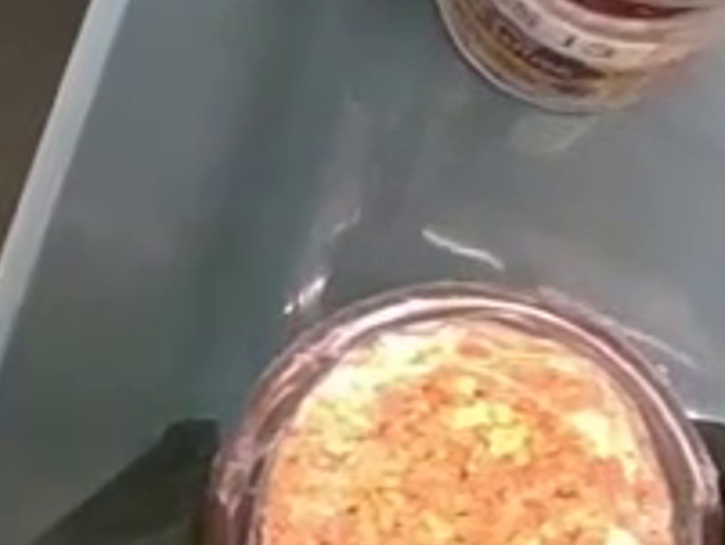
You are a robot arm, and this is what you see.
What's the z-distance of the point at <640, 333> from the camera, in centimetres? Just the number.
17.2

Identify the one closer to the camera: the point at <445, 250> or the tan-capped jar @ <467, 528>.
tan-capped jar @ <467, 528>

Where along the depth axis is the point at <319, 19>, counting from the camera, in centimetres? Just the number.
17.2

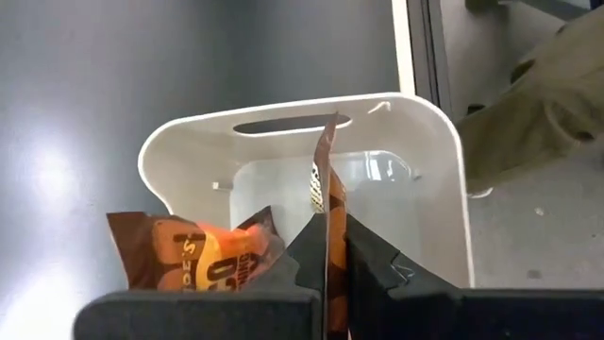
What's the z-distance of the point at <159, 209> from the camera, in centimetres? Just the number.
21.8

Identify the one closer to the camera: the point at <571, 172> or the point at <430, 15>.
point at <430, 15>

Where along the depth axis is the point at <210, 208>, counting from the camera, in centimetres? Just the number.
18.5

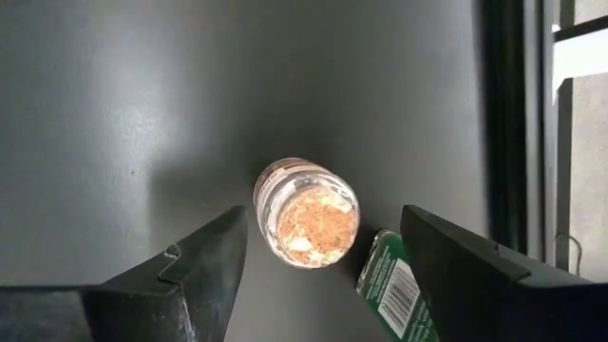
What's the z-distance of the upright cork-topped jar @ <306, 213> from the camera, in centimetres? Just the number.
11.6

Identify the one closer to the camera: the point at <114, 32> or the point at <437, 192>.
point at <114, 32>

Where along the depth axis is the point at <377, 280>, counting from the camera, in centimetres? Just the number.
16.7

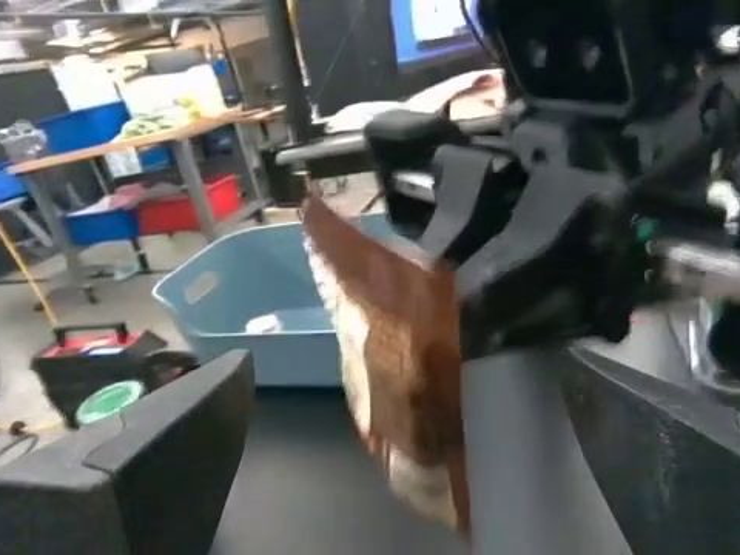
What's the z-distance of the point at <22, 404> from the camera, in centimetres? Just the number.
245.5

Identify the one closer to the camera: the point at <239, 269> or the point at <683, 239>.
point at <683, 239>

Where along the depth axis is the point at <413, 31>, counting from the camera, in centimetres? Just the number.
90.7

